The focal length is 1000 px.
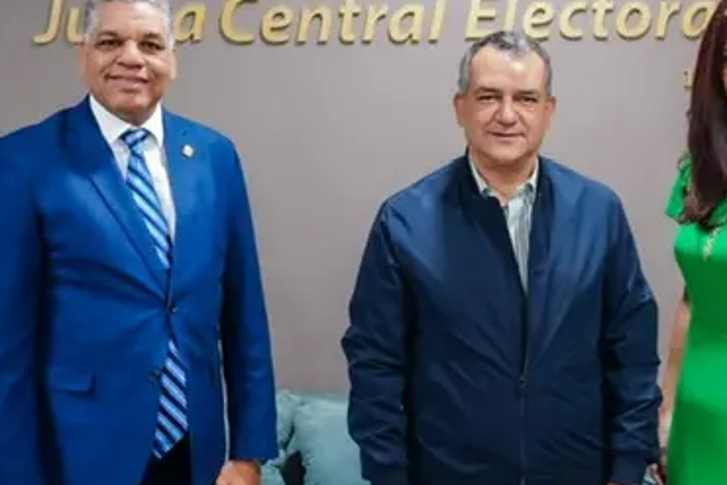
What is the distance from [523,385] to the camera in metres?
1.47

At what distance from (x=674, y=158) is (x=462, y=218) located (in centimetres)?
146

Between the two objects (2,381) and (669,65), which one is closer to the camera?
(2,381)

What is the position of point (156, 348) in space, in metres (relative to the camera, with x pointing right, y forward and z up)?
(-0.31, 1.52, -0.16)

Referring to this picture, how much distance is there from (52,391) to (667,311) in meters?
1.87

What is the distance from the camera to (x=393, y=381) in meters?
1.51

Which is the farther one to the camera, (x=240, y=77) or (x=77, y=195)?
(x=240, y=77)

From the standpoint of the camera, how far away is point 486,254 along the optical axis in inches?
58.3

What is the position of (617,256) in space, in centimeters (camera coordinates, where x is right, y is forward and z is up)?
(40, 153, -2)

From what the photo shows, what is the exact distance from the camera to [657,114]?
2712mm

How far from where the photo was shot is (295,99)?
2784 millimetres

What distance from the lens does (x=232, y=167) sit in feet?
5.41

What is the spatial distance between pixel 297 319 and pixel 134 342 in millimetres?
1385

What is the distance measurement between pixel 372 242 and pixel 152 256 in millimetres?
328

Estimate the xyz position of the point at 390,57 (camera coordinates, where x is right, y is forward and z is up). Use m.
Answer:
(0.07, 2.75, 0.51)

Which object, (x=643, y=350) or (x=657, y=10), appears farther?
(x=657, y=10)

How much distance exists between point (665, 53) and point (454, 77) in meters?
0.59

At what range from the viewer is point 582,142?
8.99 feet

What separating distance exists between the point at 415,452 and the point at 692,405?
1.46 ft

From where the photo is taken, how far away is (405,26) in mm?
2727

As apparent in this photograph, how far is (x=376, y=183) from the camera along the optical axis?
2802mm
